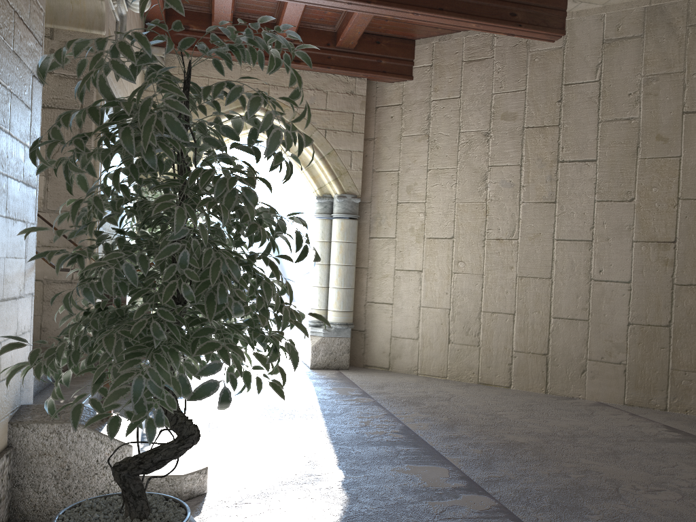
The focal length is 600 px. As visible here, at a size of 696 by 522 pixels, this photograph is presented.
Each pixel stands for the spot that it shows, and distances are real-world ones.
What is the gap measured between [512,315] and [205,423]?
3212 millimetres

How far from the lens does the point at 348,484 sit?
276cm

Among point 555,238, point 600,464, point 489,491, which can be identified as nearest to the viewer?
point 489,491

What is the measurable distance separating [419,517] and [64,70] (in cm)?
315

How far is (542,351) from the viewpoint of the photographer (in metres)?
5.34

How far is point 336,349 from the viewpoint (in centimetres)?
605

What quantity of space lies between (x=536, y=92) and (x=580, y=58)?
438 millimetres

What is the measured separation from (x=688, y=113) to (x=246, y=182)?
15.3 feet

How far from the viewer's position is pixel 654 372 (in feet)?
16.0

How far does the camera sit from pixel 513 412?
448cm

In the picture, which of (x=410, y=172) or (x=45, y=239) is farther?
(x=410, y=172)

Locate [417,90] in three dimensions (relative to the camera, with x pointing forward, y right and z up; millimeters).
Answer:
(5989, 693, 1973)

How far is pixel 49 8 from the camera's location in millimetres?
3486

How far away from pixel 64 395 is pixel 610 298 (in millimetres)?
4184

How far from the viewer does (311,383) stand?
5.26 metres

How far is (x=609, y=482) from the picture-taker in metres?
2.99

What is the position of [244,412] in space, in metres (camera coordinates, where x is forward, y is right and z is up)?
(4.04, -0.70, -0.83)

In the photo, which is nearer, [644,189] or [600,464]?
[600,464]

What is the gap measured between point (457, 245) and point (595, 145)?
1.48 meters

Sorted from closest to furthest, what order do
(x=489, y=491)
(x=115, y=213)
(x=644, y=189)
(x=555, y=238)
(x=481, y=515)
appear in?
(x=115, y=213) < (x=481, y=515) < (x=489, y=491) < (x=644, y=189) < (x=555, y=238)

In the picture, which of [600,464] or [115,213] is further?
[600,464]

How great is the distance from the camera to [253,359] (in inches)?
253

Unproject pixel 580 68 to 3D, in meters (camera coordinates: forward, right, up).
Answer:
(5.18, 2.00, 1.90)
